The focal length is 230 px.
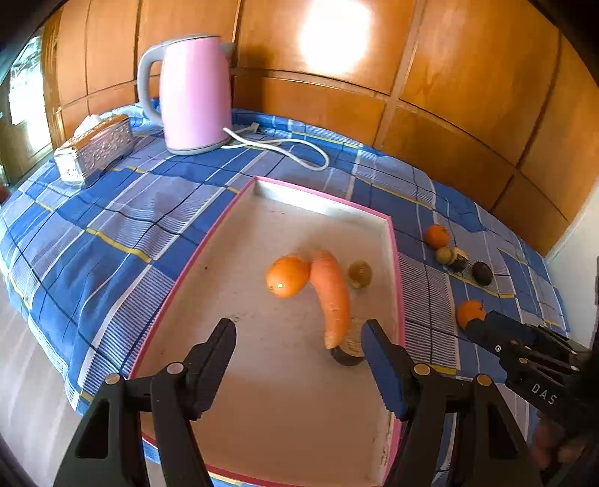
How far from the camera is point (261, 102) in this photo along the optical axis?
459 mm

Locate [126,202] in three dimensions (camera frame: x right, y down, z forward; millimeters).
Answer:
(-256, -88, 269)

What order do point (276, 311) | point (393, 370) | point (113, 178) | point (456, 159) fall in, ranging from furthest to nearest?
1. point (456, 159)
2. point (113, 178)
3. point (276, 311)
4. point (393, 370)

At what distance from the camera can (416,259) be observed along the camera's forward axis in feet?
0.949

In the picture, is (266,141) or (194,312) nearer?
(194,312)

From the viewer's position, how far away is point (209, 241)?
20.6cm

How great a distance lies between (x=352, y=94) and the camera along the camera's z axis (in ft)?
1.331

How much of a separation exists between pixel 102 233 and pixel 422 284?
16.73 inches

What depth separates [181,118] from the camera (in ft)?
1.054

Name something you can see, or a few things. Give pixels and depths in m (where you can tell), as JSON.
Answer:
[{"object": "carrot", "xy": [331, 295], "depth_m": 0.177}, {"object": "white cord", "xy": [284, 147]}, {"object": "pink-rimmed tray", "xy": [395, 239]}, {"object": "tissue box", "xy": [94, 147]}, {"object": "pink kettle", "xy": [194, 97], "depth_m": 0.300}, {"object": "small yellowish fruit", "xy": [360, 274], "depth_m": 0.221}]

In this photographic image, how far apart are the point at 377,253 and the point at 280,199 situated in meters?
0.146

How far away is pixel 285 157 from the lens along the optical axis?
0.403 m

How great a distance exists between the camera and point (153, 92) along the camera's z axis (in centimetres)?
46.3

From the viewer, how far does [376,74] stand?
35.4 centimetres

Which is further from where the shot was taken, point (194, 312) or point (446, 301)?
point (446, 301)

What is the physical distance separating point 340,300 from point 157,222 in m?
0.233

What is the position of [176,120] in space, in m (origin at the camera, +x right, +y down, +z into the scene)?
(-0.221, -0.259, 0.322)

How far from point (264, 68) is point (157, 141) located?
0.305 meters
